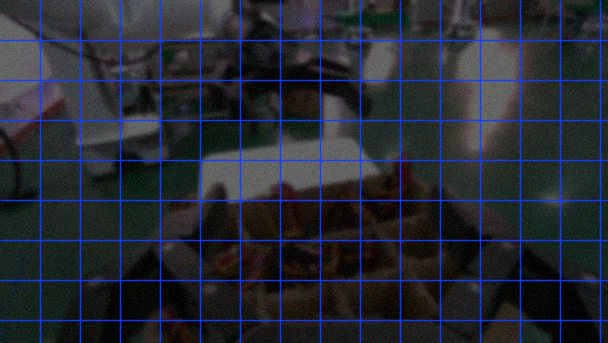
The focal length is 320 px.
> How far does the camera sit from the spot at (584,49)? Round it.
5.0 m
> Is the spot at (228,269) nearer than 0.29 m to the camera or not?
no
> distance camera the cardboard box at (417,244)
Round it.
0.5 m
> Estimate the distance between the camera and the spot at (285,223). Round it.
0.5 m
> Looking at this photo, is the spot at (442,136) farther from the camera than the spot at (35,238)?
yes
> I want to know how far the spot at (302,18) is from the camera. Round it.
7.0 m
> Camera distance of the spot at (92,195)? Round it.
2.2 m
